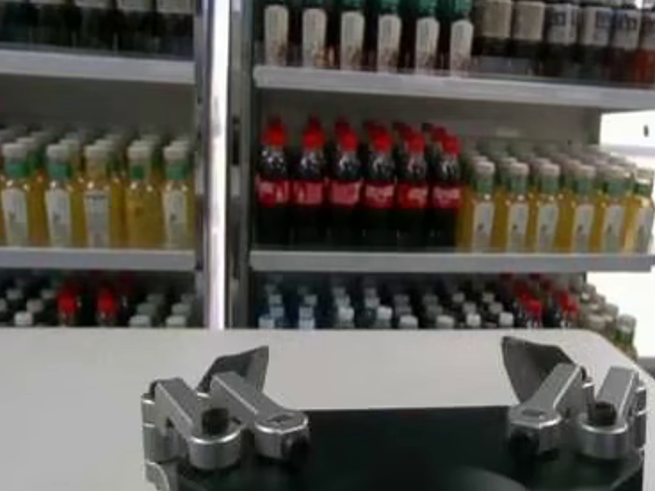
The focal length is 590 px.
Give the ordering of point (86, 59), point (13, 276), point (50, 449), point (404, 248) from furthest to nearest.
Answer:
point (13, 276) > point (404, 248) > point (86, 59) > point (50, 449)

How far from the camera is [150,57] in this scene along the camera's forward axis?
1.144 meters

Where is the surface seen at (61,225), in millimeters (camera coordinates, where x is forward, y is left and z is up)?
(1185, 512, 41)

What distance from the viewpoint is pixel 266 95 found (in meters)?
1.464

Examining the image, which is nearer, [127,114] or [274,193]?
[274,193]

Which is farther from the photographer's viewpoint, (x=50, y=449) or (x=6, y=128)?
(x=6, y=128)

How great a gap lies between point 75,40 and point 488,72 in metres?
0.819

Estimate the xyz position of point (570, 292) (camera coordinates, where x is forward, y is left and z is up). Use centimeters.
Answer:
(145.6, -61.9, -11.9)

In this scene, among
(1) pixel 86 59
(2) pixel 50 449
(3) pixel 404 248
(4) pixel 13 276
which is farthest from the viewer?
(4) pixel 13 276

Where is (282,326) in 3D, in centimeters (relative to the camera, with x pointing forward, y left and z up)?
(129.1, 9.4, -17.3)

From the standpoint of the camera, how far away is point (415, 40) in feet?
3.849

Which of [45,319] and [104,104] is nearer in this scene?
[45,319]

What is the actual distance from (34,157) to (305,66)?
55.8 centimetres

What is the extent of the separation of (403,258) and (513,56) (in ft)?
1.591

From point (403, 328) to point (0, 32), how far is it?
3.173 ft

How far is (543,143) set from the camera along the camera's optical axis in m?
1.522

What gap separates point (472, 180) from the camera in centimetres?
122.2

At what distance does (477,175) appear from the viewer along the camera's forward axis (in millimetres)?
1211

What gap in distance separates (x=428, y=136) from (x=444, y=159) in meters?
0.152

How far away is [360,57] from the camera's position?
1.171 metres

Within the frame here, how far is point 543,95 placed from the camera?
117.7 centimetres

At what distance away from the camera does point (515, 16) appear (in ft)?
3.847

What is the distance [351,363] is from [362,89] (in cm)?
69.9
